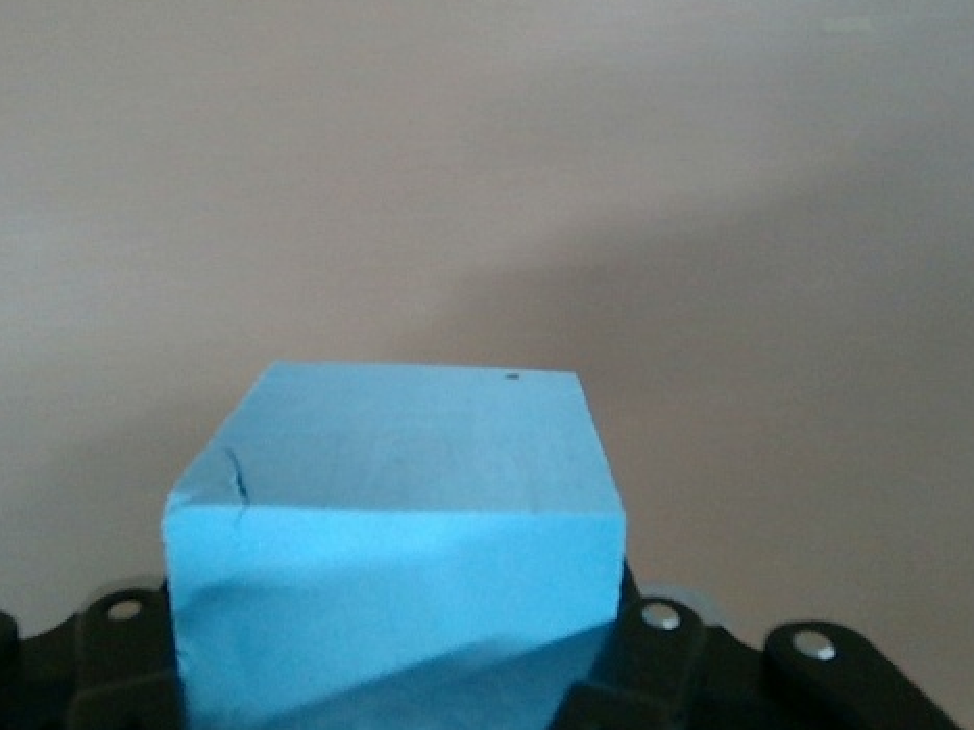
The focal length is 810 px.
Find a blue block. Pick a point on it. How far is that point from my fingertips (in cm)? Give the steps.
Where the fingertips would meet: pixel (414, 567), depth: about 16.4 cm
Blue block: pixel (382, 522), depth: about 9.9 cm
Forward = object depth - fingertip depth = 9.9 - 16.4 = -6.5 cm
Right of the fingertips: about 0.0 cm
Down from the fingertips: about -3.0 cm
Total distance = sqrt(forward^2 + right^2 + down^2) = sqrt((-6.5)^2 + 0.0^2 + (-3.0)^2) = 7.2 cm
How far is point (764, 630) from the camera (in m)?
0.288
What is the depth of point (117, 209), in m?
0.257
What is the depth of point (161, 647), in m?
0.103
